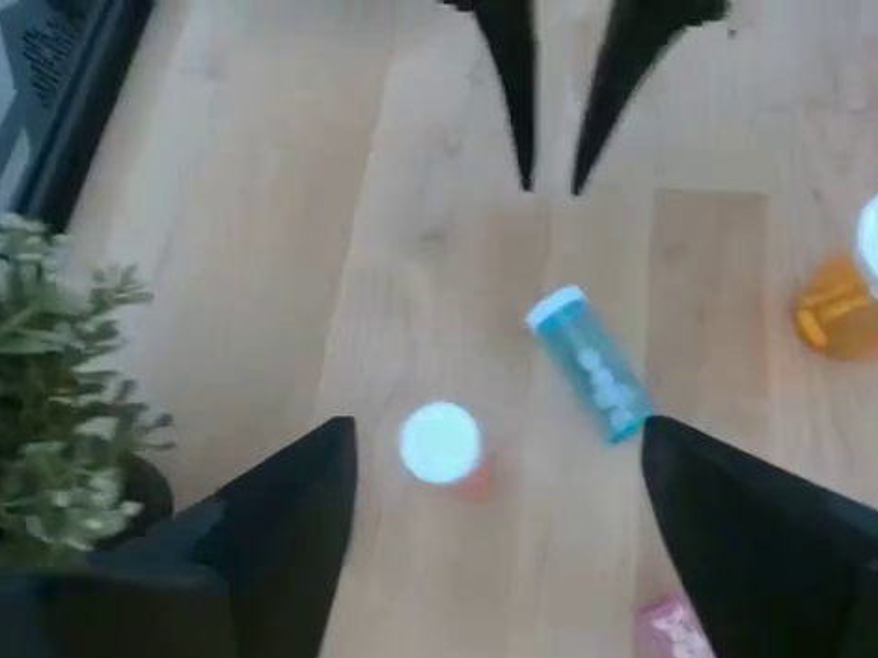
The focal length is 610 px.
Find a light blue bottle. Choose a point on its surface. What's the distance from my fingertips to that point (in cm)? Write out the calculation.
Where the fingertips would meet: pixel (504, 446), depth ≈ 11.0 cm
Light blue bottle: pixel (562, 319), depth ≈ 24.0 cm
Ahead = object depth − fingertip depth = 24.0 − 11.0 = 13.0 cm
Right of the fingertips ≈ 3.5 cm
Down from the fingertips ≈ -2.7 cm
Distance = √(ahead² + right² + down²) = √(13.0² + 3.5² + (-2.7)²) = 13.7 cm
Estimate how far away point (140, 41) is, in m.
0.36
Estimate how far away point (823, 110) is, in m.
0.28
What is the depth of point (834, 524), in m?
0.07
